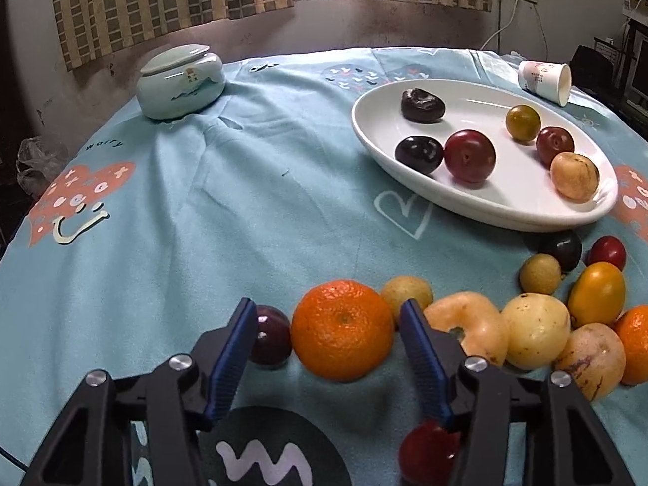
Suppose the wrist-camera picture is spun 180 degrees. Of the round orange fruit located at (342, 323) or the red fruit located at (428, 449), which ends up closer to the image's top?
the red fruit

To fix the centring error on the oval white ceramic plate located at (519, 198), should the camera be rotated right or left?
right

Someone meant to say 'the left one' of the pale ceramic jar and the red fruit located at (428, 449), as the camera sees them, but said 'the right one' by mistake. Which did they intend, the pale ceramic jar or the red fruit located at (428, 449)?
the pale ceramic jar

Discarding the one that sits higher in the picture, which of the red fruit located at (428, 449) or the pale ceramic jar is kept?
the red fruit

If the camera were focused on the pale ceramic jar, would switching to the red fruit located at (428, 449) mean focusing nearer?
yes

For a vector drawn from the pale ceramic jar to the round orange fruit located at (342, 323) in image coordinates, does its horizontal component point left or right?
right

